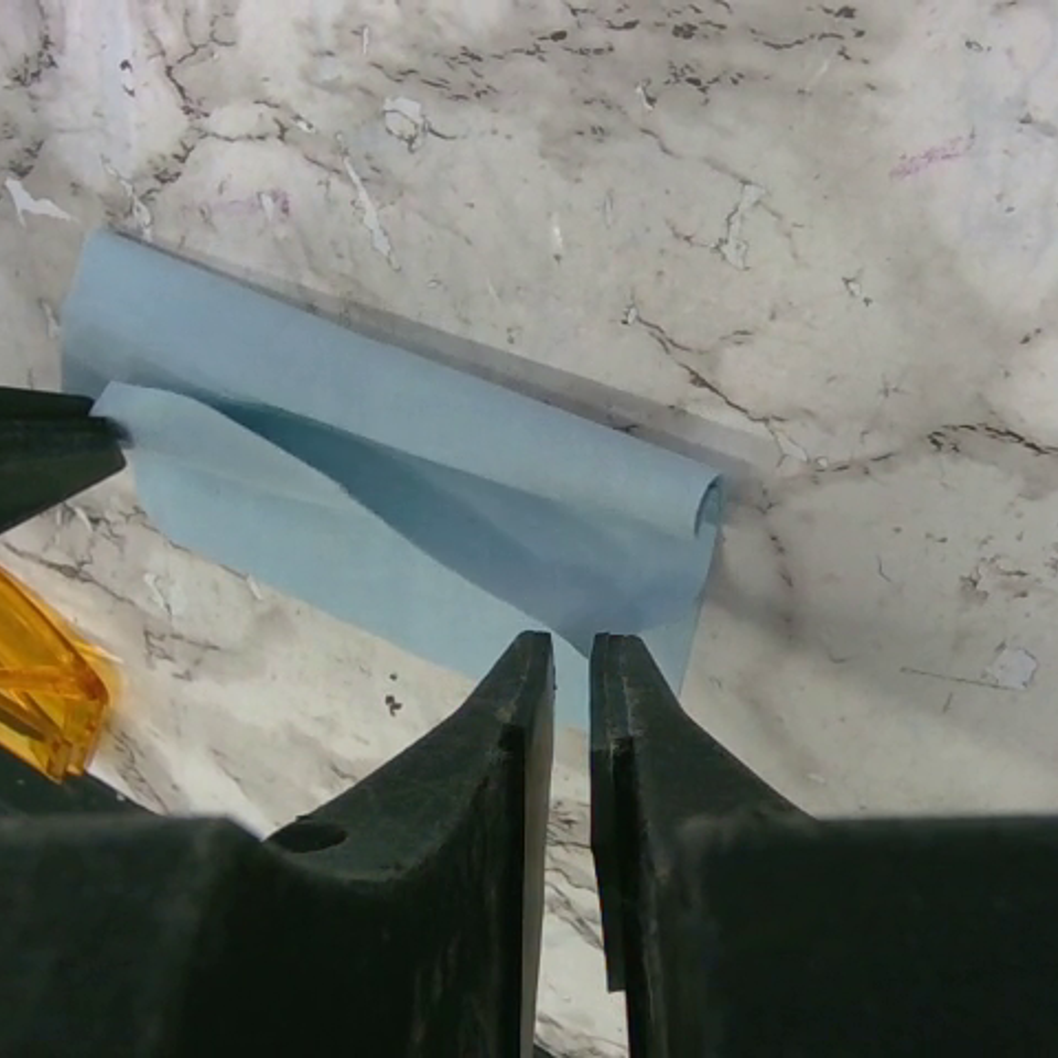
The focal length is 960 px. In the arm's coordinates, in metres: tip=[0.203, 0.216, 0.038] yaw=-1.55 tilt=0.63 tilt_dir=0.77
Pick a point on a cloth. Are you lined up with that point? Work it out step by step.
Cloth: pixel (406, 508)
Spot straight below the gripper: (634, 593)
Error right in the picture ≈ -0.045 m
Error up in the picture ≈ 0.010 m
Picture right, in the arm's axes = (cos(yaw), sin(yaw)) = (cos(-1.55), sin(-1.55)) = (0.021, -1.000)
Picture up, in the arm's axes = (-sin(yaw), cos(yaw)) = (1.000, 0.021)
Move = error right * picture right + error up * picture up = -0.045 * (0.021, -1.000) + 0.010 * (1.000, 0.021) = (0.009, 0.045) m
Target = tip + move = (0.203, 0.216) + (0.009, 0.045) = (0.212, 0.261) m
Distance to move = sqrt(0.009^2 + 0.045^2) = 0.046 m
Lined up (within 0.02 m)? 0.046 >= 0.02, so no
